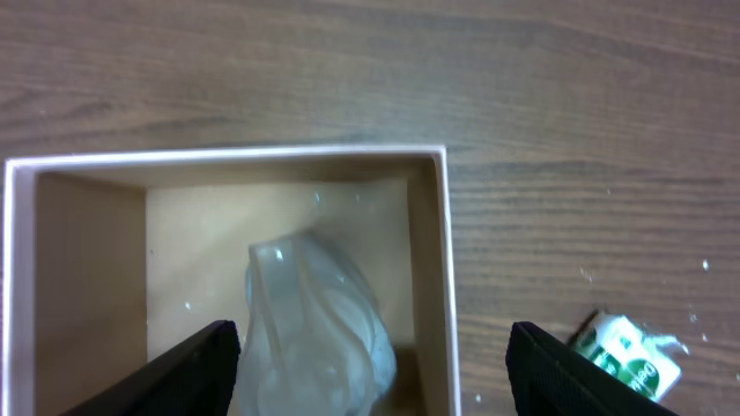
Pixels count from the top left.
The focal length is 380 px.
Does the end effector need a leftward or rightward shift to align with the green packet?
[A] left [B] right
[B] right

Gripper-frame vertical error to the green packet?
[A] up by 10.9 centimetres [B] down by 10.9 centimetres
[B] down by 10.9 centimetres

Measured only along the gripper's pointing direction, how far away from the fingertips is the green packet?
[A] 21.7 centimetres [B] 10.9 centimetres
[B] 10.9 centimetres

